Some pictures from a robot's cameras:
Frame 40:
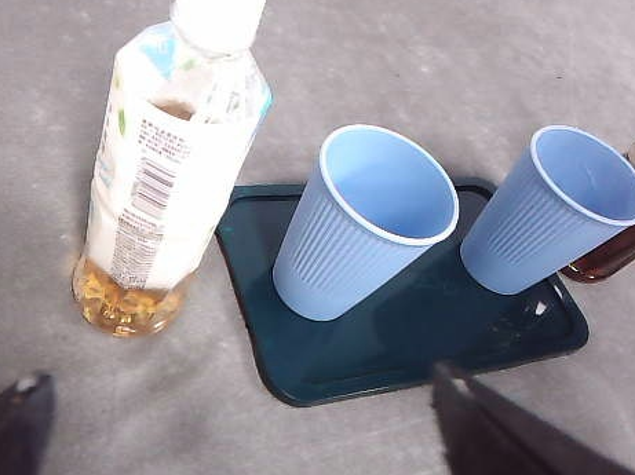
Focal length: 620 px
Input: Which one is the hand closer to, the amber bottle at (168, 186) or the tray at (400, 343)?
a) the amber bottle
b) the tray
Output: a
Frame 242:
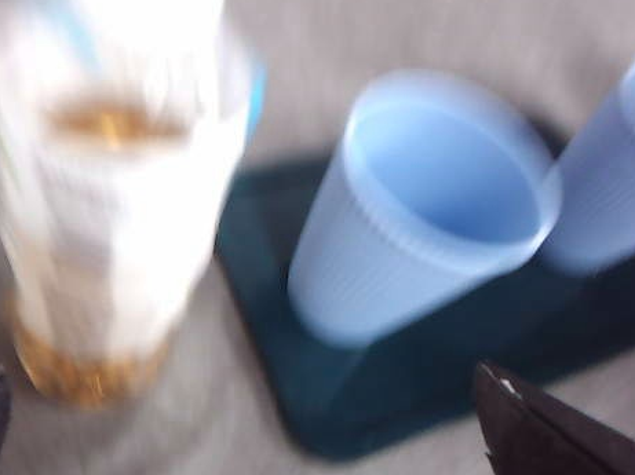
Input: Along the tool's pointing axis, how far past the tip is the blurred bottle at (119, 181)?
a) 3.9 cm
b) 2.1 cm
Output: b
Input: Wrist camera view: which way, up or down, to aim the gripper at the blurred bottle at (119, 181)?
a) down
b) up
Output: b
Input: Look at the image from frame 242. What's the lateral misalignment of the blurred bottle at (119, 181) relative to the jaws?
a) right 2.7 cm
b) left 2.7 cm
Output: b
